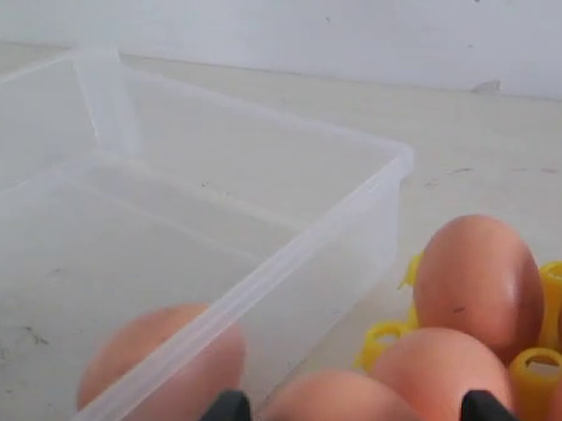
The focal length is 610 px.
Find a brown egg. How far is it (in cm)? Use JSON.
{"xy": [478, 288], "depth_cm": 18.1}
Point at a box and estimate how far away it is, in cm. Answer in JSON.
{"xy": [128, 193], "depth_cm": 36.2}
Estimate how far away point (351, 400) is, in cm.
11.2
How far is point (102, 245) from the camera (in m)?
0.319
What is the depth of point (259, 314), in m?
0.211
